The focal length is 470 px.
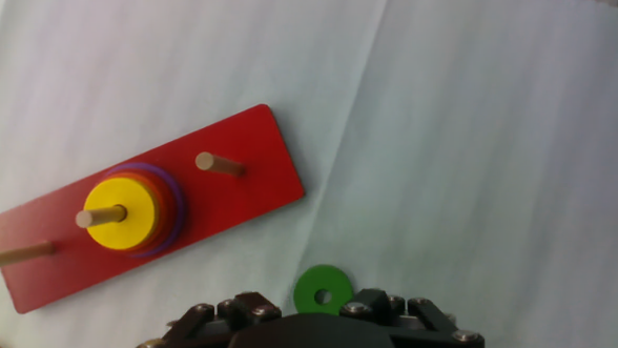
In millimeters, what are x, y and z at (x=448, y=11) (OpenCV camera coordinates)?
(81, -95, 274)

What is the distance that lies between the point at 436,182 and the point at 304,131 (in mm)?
82

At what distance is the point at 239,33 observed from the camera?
11.08 inches

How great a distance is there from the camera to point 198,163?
0.681ft

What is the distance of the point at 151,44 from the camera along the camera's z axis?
28.4 cm

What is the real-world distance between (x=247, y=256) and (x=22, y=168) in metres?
0.145

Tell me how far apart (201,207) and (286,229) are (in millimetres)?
50

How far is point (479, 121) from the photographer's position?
27.3 centimetres

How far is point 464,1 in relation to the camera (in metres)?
0.274

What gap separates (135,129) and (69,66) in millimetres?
55

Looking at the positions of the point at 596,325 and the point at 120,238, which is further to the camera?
the point at 596,325

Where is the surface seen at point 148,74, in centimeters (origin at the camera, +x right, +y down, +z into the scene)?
(-9.5, -5.9, 28.4)

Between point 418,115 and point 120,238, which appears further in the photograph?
point 418,115

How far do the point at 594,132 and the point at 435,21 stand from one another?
11.1 centimetres

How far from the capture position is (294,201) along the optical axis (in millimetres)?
279

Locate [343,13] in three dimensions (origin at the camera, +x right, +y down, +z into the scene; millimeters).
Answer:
(20, -95, 278)

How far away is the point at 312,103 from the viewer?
278mm

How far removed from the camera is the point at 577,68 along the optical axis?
0.886 feet

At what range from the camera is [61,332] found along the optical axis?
0.286m

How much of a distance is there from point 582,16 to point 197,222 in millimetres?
251

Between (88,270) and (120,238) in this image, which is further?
(88,270)
